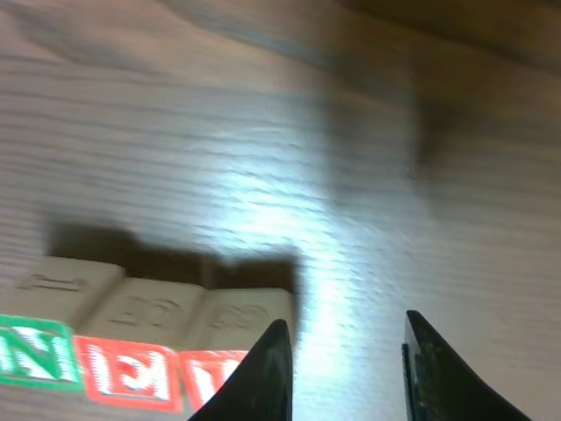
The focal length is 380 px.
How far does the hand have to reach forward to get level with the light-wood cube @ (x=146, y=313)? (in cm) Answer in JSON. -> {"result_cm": 2.5}
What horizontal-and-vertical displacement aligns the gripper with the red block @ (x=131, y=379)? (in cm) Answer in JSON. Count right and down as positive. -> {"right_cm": -6.4, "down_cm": 2.7}
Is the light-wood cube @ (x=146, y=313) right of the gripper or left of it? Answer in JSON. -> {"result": "left"}
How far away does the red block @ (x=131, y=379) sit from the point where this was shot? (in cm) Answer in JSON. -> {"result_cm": 11.8}
